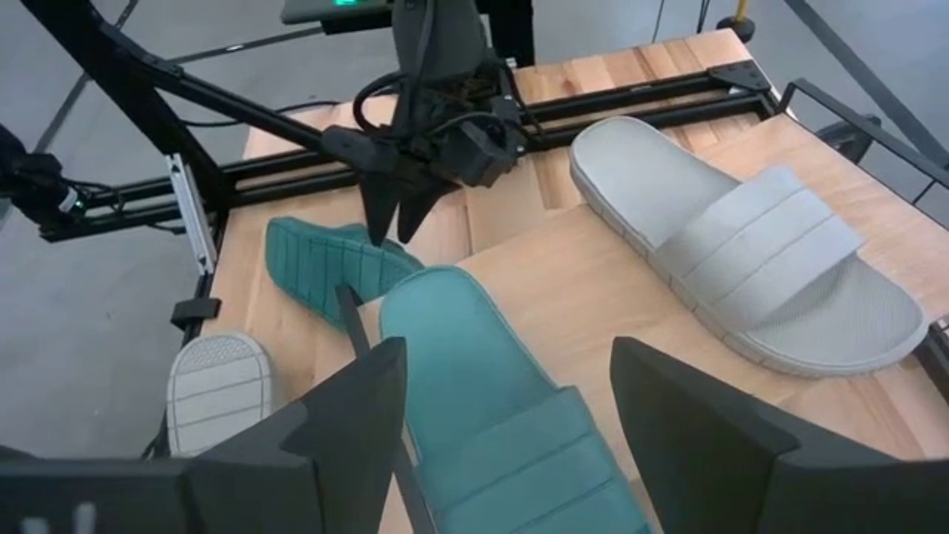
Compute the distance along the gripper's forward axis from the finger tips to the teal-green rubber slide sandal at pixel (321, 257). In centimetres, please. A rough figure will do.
39 centimetres in the pointing direction.
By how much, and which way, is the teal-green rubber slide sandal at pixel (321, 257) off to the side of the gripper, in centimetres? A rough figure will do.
Maybe 17 centimetres left.
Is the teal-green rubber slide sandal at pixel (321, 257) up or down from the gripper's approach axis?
Move down.
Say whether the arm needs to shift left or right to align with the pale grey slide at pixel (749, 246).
Hmm, right.
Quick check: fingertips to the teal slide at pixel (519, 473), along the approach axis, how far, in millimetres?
Around 90 millimetres to go.
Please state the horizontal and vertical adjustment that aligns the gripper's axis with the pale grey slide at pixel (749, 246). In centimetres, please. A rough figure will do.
It's 16 centimetres right and 3 centimetres down.
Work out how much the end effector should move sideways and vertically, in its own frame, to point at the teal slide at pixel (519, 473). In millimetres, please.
It's 14 millimetres right and 121 millimetres down in the gripper's frame.
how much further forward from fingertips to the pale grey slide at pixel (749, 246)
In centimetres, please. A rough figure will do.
I'd say 18 centimetres.
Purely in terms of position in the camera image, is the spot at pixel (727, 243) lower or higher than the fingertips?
In the camera image, the spot at pixel (727, 243) appears higher than the fingertips.
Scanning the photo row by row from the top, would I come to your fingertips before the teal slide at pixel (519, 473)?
Yes.
